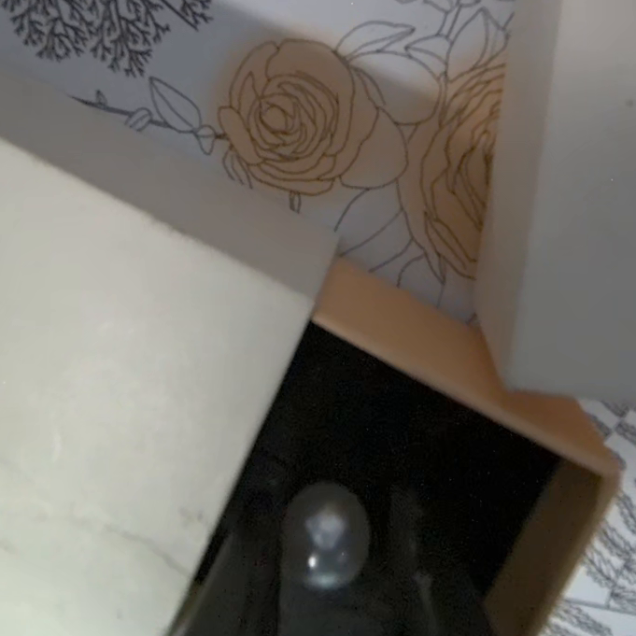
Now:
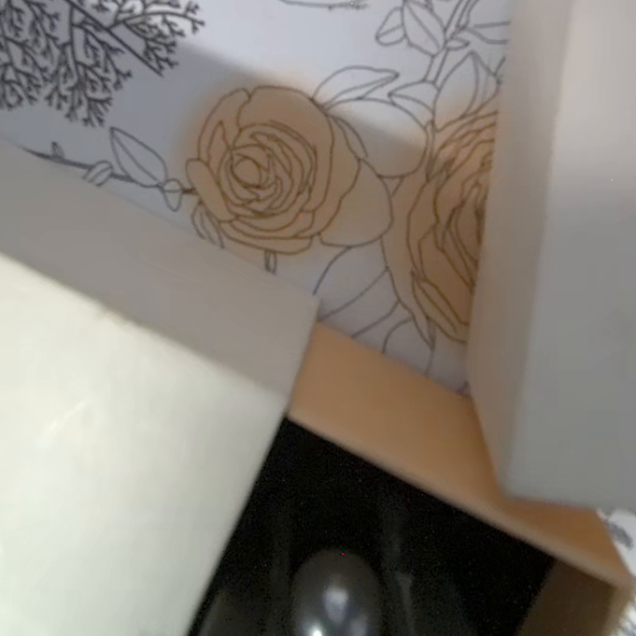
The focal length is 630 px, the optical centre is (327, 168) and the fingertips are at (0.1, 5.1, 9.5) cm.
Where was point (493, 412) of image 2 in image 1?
[497, 321]
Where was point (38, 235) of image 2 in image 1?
[93, 162]
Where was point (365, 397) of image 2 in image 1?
[382, 314]
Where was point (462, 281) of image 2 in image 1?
[471, 221]
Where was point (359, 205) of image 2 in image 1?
[376, 150]
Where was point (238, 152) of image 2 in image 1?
[266, 101]
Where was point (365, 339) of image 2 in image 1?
[381, 273]
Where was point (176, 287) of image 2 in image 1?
[214, 212]
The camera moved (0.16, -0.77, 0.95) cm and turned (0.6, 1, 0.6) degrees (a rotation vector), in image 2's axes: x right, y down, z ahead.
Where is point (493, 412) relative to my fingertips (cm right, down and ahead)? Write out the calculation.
In image 1: (497, 321)
Lens distortion: small
Without the rotation = (497, 321) rotated by (-0.6, -1, -0.6) degrees = (487, 326)
Disparity in y = 326 - 412 = -86 px
Pixels from centre = 326 - 168 = 158 px
Depth = (focal length × move down - pixels from centre × move ahead) / disparity = (630 × (-0.77) - 158 × 0.95) / (-86) = (-485.1 - 150.1) / (-86) = -635.2 / (-86) = 7.4 cm
Right of the camera ≈ 1.9 cm
Down from the camera ≈ 2.7 cm
From the fingertips = (right, down, depth) - fingertips = (1.9, 2.7, 7.4) - (0.1, 5.1, 9.5) = (1.8, -2.4, -2.1) cm
If I closed now, would that point be between the fingertips? no
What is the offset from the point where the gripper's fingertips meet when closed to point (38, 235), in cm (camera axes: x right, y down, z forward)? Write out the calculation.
In image 1: (93, 162)
Lens distortion: small, but non-square pixels can throw off triangulation
Depth ≈ 8.4 cm
Right of the camera = (x - centre x) × depth / focal length = (38 - 327) × 8.4 / 630 = -3.9 cm
Down from the camera = (y - centre y) × depth / focal length = (235 - 168) × 8.4 / 630 = 0.9 cm
From the fingertips = (right, down, depth) - fingertips = (-3.9, 0.9, 8.4) - (0.1, 5.1, 9.5) = (-4.0, -4.2, -1.1) cm
If I closed now, would that point be between the fingertips? no
